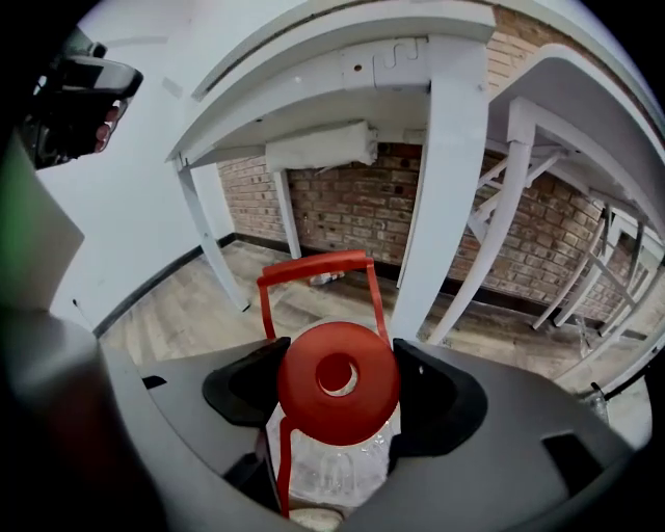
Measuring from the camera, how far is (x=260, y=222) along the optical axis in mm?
1181

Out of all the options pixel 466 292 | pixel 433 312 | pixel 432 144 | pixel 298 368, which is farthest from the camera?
pixel 433 312

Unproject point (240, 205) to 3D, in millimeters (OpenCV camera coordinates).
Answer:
(-851, -524, 1186)

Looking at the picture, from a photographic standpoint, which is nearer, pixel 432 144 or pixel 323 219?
pixel 432 144

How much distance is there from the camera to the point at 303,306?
79.4cm

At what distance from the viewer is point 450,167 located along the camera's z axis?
0.378 ft

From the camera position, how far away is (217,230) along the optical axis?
4.292 ft

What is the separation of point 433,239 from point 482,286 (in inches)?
32.57

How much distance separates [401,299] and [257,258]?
47.29 inches

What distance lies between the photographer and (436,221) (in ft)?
0.511

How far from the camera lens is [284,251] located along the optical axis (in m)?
1.214

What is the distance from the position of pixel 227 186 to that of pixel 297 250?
929 millimetres

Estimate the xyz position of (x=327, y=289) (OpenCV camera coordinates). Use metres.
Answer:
(-0.060, 0.136, 0.877)

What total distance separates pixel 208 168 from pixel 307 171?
105.9 centimetres

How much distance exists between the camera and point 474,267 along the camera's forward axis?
244 mm

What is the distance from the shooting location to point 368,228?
0.811 m

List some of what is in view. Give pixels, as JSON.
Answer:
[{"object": "red carry handle", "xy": [316, 268]}, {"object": "red cap", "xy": [340, 383]}]

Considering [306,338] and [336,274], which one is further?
[336,274]
